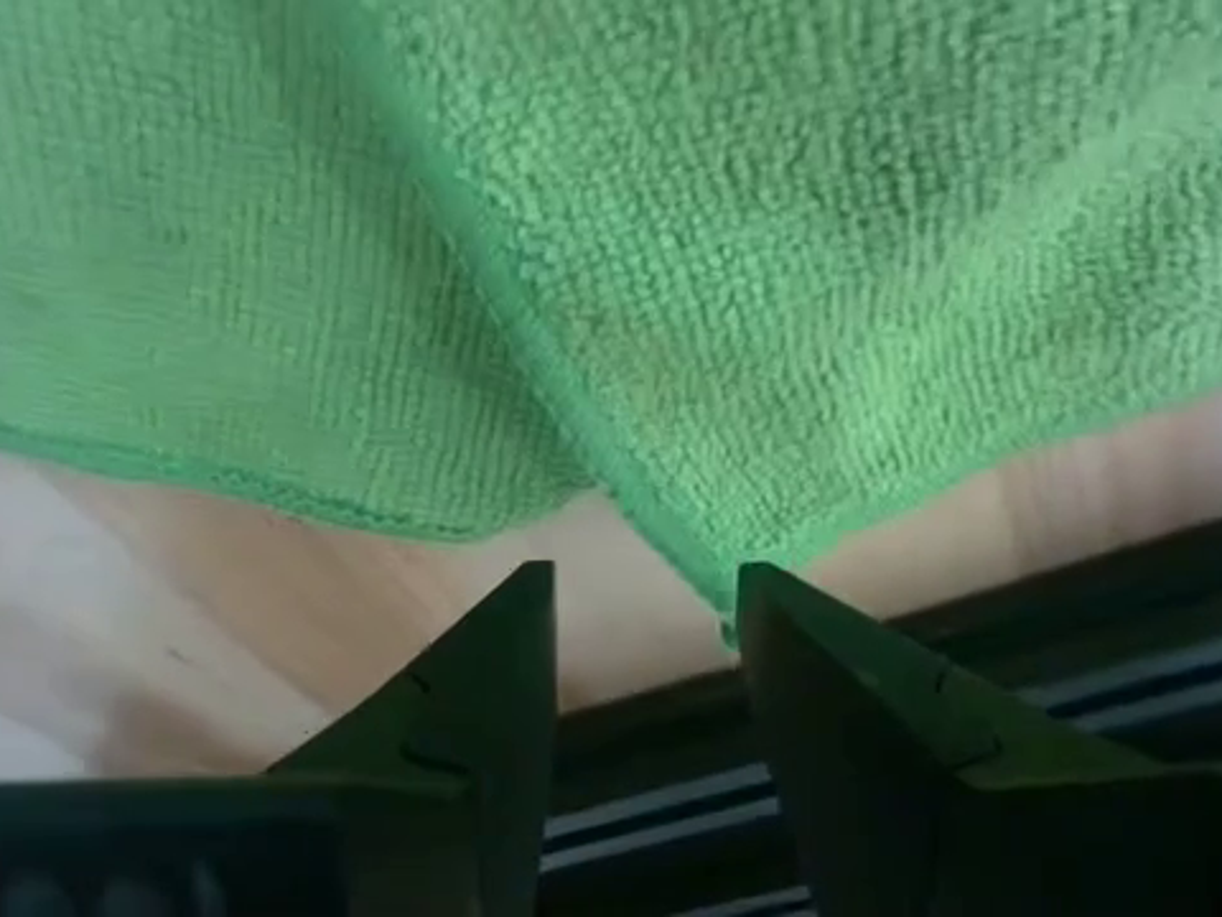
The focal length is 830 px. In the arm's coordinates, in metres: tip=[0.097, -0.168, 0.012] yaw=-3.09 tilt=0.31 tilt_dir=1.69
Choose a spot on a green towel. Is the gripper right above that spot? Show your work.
Green towel: pixel (398, 266)
Where the gripper would land: (658, 518)
Error right in the picture ~ -0.032 m
Error up in the picture ~ 0.039 m
Picture right, in the arm's axes = (cos(yaw), sin(yaw)) = (cos(-3.09), sin(-3.09)) = (-0.999, -0.052)
Picture up, in the arm's axes = (-sin(yaw), cos(yaw)) = (0.052, -0.999)
Move = error right * picture right + error up * picture up = -0.032 * (-0.999, -0.052) + 0.039 * (0.052, -0.999) = (0.034, -0.037) m
New position = tip + move = (0.097, -0.168) + (0.034, -0.037) = (0.131, -0.205) m
Distance to move = sqrt(0.034**2 + (-0.037)**2) = 0.050 m
Lined up (within 0.02 m)? 0.050 >= 0.02, so no
